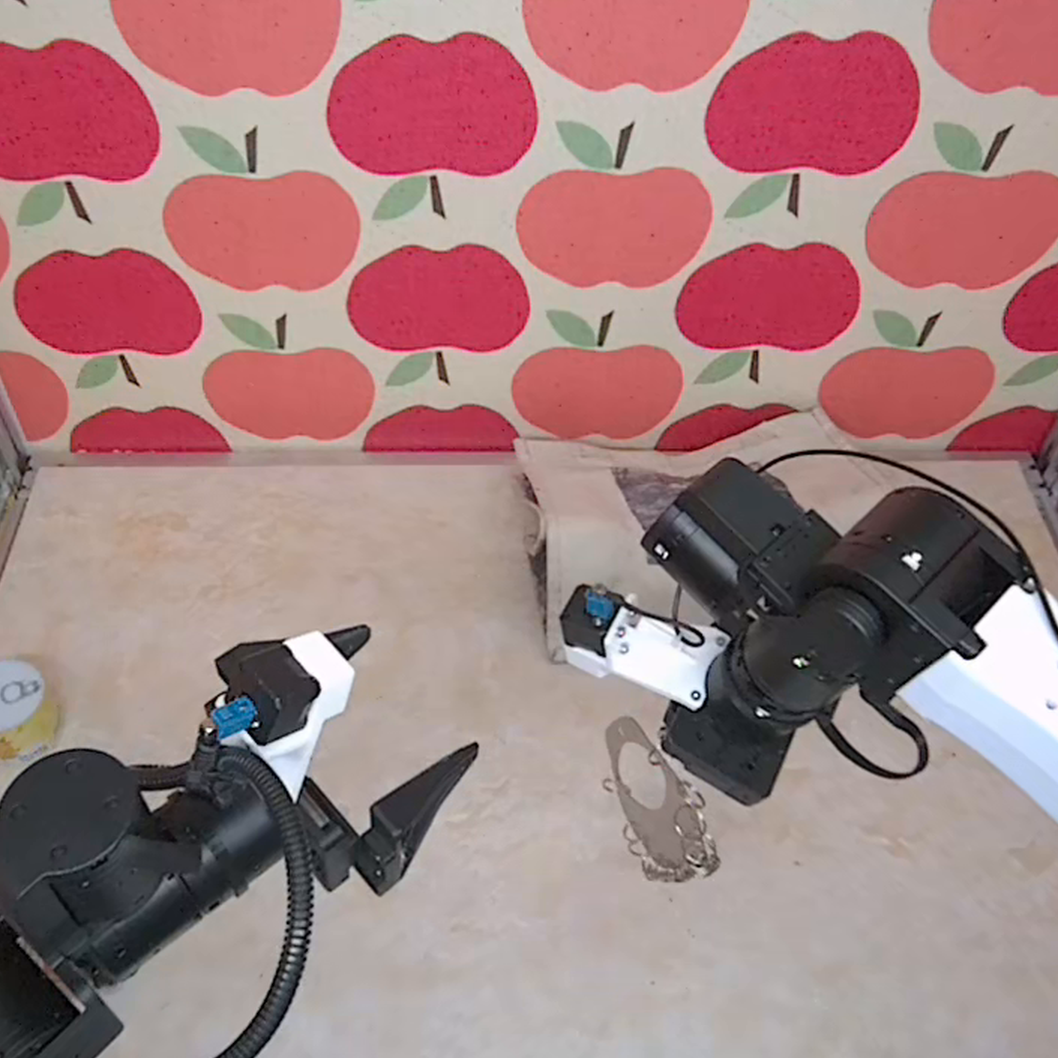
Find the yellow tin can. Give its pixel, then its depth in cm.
(5, 703), 97.2 cm
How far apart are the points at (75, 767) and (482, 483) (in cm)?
79.6
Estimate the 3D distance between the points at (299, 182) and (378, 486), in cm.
33.9
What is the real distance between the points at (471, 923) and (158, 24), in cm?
79.3
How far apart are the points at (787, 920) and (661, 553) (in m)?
0.480
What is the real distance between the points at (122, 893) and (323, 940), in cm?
46.2
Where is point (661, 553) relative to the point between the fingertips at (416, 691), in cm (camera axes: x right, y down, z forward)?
12.8, -7.5, -3.4
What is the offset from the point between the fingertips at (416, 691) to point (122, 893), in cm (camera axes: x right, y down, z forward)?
-11.8, 7.0, -13.6
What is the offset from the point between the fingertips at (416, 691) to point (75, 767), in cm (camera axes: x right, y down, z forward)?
-13.6, 1.6, -13.8
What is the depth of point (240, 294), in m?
1.128
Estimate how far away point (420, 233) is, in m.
1.072
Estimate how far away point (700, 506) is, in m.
0.541
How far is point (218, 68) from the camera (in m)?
0.955
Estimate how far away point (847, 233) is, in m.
1.075
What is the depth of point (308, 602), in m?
1.124
